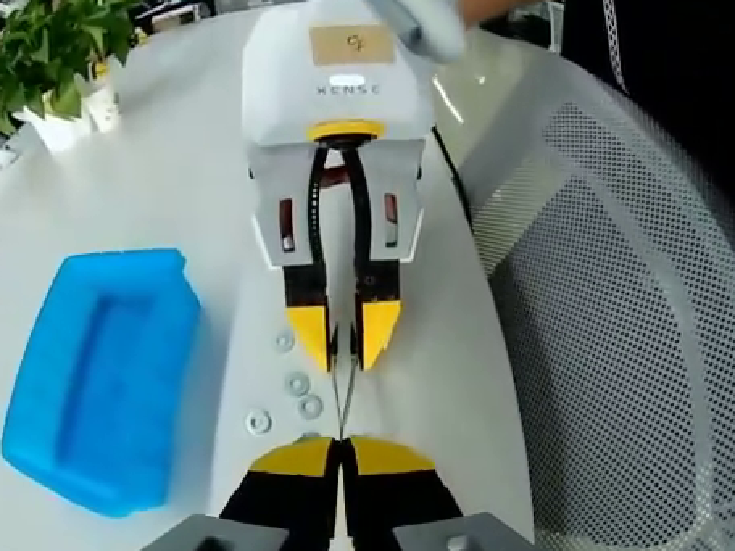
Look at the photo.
**Under 10 inches from the camera, pixel (618, 352)?**
yes

**Pixel (592, 271) is how far from the camera, in inches? Number only.**
8.1

**Which is further off, pixel (55, 258) or pixel (598, 469)?**
pixel (55, 258)

**Compute the depth of pixel (434, 253) in camera coordinates. Give it in inches. Number only.**
10.4

**Give me the direct distance from pixel (598, 469) to pixel (592, 271). Give it in inches. Number only.**
5.3

**From this vantage point, how far off is pixel (523, 95), in inches? Number only.**
9.8

